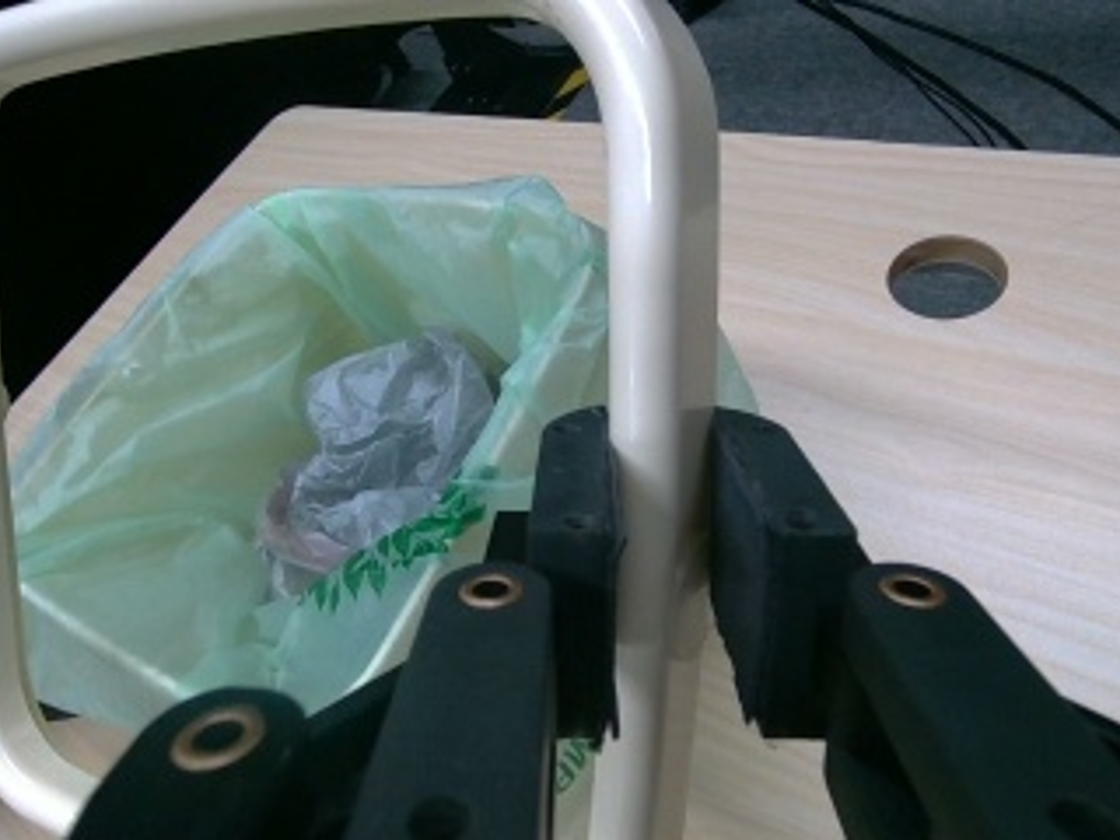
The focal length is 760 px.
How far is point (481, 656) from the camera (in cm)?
6.1
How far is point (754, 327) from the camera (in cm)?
36.0
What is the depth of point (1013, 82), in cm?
124.6
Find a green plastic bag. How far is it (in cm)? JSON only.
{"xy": [341, 271], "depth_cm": 28.1}
